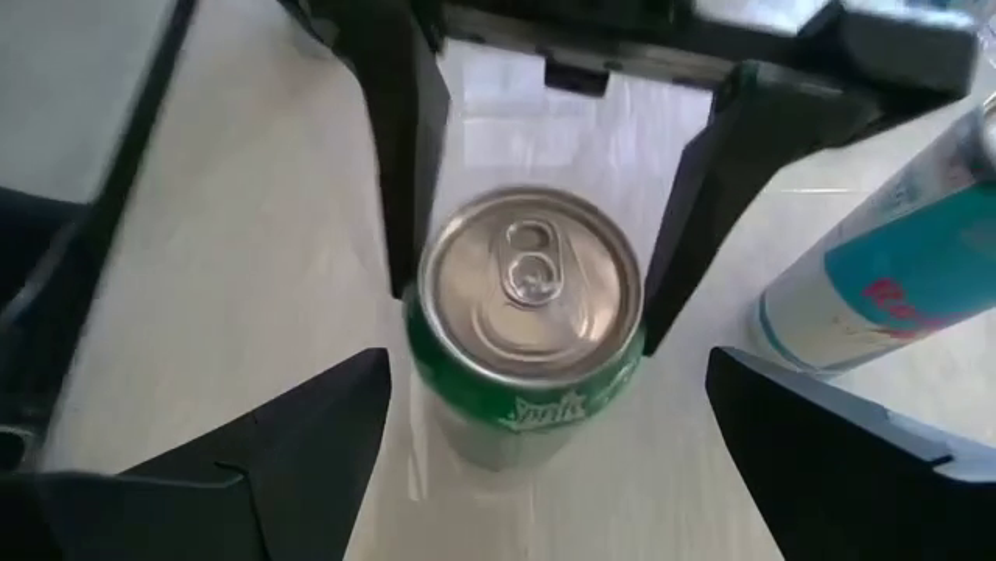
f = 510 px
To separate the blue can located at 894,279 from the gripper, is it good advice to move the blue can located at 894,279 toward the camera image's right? yes
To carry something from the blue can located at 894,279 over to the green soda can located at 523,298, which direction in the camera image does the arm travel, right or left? left
